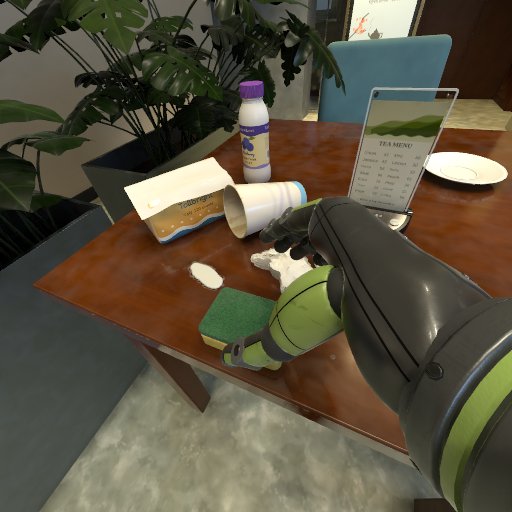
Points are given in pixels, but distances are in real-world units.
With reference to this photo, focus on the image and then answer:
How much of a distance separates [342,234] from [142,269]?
0.349m

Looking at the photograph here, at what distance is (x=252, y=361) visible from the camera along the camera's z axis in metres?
0.136

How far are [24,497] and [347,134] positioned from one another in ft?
4.642

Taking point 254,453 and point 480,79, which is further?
point 480,79

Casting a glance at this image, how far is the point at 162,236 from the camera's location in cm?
40.3

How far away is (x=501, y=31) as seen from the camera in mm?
3015

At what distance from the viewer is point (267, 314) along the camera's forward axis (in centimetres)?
26.8

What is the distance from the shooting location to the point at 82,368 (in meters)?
0.755

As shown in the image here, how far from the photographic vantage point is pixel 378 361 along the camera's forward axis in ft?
0.231

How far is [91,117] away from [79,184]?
159.8 cm

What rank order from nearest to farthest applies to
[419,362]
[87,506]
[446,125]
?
[419,362], [87,506], [446,125]

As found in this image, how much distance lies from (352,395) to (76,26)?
1.454 m

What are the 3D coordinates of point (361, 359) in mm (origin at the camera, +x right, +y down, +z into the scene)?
(35, 34, 79)

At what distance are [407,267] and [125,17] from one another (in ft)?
2.389

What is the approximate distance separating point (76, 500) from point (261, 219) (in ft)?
3.483

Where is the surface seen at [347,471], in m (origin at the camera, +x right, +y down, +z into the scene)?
(0.287, 0.676, 0.752)

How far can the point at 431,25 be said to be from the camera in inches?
126.23

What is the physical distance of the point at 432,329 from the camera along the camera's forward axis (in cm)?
6.3

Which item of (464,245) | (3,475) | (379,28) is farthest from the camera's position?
(379,28)

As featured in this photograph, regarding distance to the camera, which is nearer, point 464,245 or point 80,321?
point 464,245

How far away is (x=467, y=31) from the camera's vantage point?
3.120 m

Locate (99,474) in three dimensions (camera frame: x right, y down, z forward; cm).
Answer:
(-51.3, 71.7, 78.7)

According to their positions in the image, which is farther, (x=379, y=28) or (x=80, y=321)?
(x=379, y=28)
